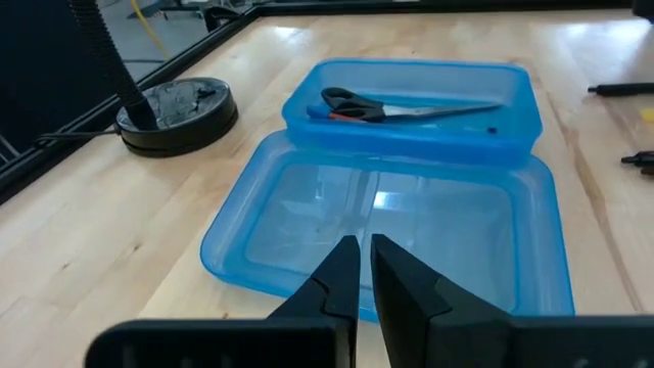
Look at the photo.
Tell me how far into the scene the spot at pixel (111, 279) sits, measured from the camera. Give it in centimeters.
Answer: Estimated at 23.8 cm.
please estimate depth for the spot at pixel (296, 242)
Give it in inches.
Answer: Around 9.6 in.
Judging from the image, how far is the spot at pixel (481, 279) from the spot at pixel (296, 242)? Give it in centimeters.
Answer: About 12.7 cm, straight-line.
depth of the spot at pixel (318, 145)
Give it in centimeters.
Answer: The camera is 30.2 cm from the spot at pixel (318, 145).
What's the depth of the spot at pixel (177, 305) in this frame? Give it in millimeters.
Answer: Roughly 218 mm.
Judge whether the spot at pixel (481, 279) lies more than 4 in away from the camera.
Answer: Yes
